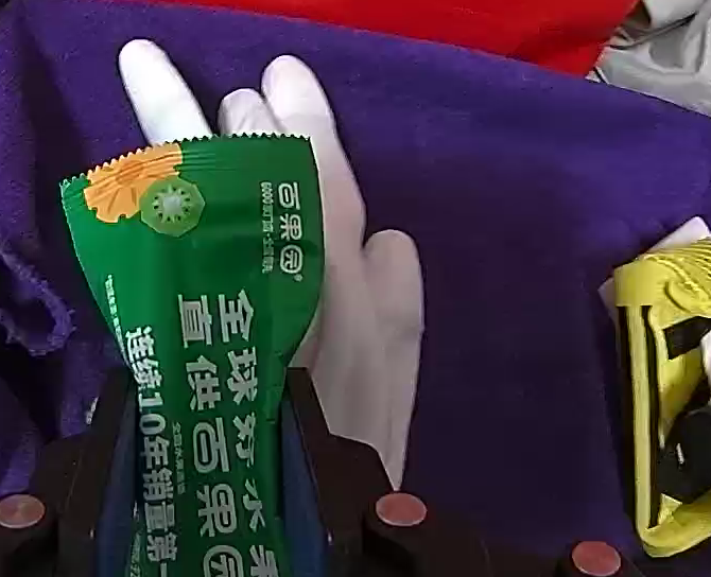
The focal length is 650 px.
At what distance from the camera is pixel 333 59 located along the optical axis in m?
0.216

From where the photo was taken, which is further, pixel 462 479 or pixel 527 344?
pixel 527 344

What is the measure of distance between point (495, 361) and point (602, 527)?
0.073 meters

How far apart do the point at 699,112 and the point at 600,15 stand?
9.1cm

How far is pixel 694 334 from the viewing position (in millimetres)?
208

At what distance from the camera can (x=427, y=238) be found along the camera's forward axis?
0.232 m

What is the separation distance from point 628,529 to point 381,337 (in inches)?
4.76

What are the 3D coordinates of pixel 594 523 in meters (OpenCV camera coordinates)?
(0.087, 0.082, 0.209)

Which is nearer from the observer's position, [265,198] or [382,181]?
[265,198]

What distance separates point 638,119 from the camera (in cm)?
27.2

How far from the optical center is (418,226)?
9.14 inches

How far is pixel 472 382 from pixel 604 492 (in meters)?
0.067

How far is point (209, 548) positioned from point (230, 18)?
0.549 feet

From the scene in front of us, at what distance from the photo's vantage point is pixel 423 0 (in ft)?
0.698

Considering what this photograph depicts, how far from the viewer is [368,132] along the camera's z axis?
233mm

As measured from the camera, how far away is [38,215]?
160 millimetres

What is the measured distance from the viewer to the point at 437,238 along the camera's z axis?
0.767ft

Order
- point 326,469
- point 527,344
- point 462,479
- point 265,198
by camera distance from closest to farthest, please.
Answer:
point 326,469, point 265,198, point 462,479, point 527,344

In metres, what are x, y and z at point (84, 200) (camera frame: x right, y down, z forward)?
(-0.052, -0.017, 0.117)

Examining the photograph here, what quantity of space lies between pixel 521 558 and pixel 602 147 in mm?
233

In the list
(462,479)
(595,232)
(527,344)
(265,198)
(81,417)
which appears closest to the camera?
(265,198)

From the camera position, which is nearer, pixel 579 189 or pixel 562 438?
pixel 562 438

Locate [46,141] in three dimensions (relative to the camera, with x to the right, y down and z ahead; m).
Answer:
(-0.091, -0.043, 0.175)
